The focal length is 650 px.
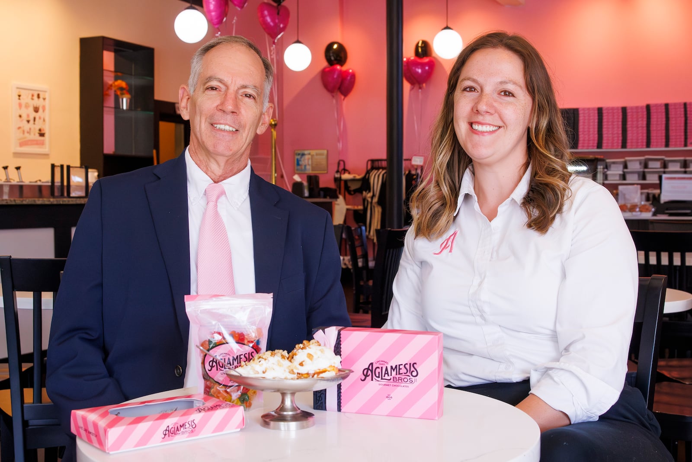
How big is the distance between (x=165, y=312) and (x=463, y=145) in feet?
2.98

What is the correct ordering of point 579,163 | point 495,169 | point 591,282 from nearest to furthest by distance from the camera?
point 591,282
point 495,169
point 579,163

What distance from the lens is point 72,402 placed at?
144 cm

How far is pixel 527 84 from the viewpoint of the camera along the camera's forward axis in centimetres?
178

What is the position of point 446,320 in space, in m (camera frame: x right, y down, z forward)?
(0.26, 0.24, 1.71)

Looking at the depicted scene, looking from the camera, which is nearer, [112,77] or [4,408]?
[4,408]

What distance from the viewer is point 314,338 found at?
3.90 feet

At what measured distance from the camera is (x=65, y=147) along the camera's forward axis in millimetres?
7875

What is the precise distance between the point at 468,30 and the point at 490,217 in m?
8.31

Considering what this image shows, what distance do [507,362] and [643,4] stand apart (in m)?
8.23

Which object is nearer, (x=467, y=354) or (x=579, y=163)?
(x=467, y=354)

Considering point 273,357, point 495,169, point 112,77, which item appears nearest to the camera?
point 273,357

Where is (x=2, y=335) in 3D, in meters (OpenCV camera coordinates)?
(-2.30, 0.70, 4.34)

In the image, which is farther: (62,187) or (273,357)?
(62,187)

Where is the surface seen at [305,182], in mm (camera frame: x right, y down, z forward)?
(-639, -769, 10234)

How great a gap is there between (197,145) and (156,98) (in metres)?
7.33

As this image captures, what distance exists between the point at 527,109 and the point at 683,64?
7538 millimetres

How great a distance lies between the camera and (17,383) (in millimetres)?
1744

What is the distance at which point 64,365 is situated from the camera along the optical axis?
4.84 feet

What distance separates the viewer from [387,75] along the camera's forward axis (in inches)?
227

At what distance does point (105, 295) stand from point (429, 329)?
847 mm

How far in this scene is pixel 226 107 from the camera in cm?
179

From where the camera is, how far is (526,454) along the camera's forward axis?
38.0 inches
